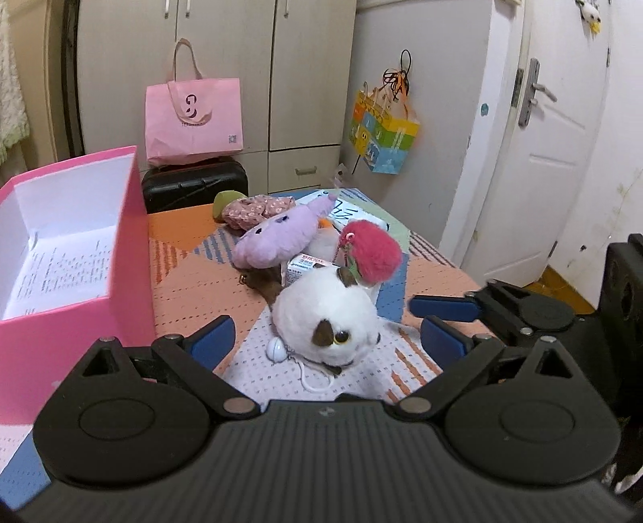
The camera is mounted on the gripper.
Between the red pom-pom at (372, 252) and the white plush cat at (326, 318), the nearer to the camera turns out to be the white plush cat.
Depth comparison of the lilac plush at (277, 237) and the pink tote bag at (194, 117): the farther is the pink tote bag.
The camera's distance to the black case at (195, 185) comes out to eight hundred thirty-five millimetres.
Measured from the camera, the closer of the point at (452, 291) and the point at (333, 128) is the point at (452, 291).
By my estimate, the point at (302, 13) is eight hundred seventy-one millimetres from the camera.
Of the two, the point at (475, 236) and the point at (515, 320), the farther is the point at (475, 236).
